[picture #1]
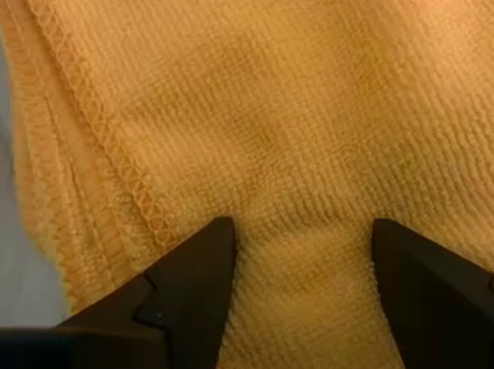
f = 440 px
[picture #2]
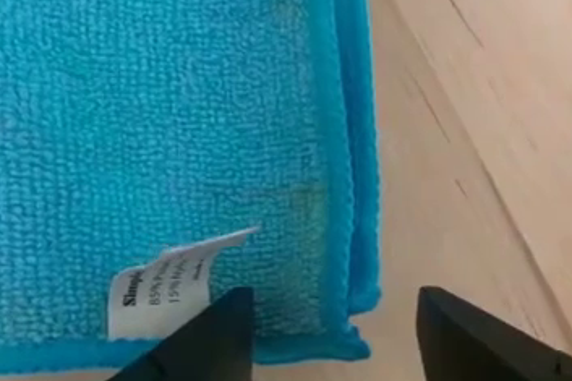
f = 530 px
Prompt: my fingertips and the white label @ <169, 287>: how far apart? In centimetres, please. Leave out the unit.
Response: 3.9

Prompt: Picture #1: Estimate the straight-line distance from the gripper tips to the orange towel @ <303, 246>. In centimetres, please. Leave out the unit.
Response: 0.9

